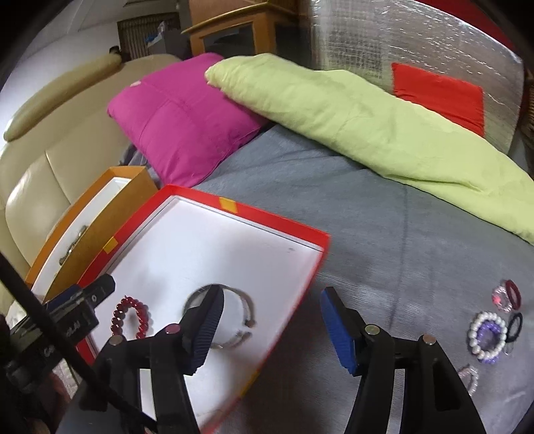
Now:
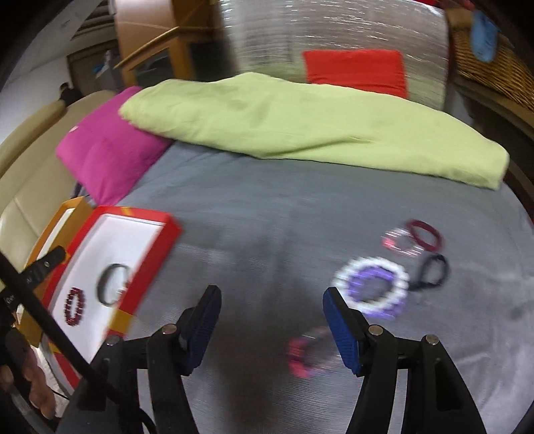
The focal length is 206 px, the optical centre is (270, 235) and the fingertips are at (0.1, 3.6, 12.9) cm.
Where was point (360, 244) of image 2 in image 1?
[481, 297]
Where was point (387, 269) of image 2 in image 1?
[496, 323]
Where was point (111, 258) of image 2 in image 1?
[204, 271]
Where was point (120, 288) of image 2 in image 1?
[242, 327]
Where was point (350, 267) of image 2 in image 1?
[479, 320]
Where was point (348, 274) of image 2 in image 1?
[478, 326]
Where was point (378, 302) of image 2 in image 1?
[491, 351]
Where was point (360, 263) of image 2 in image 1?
[484, 316]
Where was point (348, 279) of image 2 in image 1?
[477, 331]
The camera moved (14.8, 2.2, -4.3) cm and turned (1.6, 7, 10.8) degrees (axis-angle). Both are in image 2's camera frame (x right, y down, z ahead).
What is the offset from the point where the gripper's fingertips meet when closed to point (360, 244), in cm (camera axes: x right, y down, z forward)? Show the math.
Match in image 1: (481, 297)
Lens distortion: too large to triangulate
Depth by eye ≈ 21.1 cm
Right of the camera ≈ 9.9 cm
Down from the camera ≈ 1.0 cm
From the fingertips = (right, down, depth) − fingertips = (9.9, 1.0, 21.1) − (0.1, 3.6, 12.9) = (9.8, -2.6, 8.2) cm
Between the fingers? no
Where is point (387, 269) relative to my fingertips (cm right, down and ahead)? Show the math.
Match in image 1: (496, 323)
Lens distortion: too large to triangulate
Depth by eye ≈ 17.6 cm
Right of the camera ≈ 11.4 cm
Down from the camera ≈ 3.4 cm
From the fingertips = (right, down, depth) − fingertips = (11.4, 3.4, 17.6) − (0.1, 3.6, 12.9) = (11.3, -0.2, 4.7) cm
Between the fingers? no
